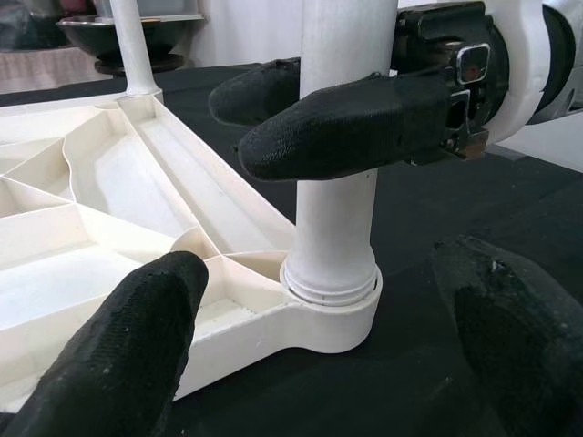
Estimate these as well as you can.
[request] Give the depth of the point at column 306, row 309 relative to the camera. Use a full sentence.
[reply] Seen from the camera, the point at column 306, row 309 lies at a depth of 178 mm.
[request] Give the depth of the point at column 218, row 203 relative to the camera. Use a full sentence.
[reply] Seen from the camera, the point at column 218, row 203 lies at a depth of 298 mm.
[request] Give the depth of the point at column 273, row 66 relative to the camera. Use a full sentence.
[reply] Seen from the camera, the point at column 273, row 66 lies at a depth of 153 mm.
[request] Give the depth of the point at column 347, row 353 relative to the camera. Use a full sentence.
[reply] Seen from the camera, the point at column 347, row 353 lies at a depth of 196 mm.
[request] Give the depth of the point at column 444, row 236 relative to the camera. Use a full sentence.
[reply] Seen from the camera, the point at column 444, row 236 lies at a depth of 285 mm.
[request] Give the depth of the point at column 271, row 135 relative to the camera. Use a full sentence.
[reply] Seen from the camera, the point at column 271, row 135 lies at a depth of 96 mm.
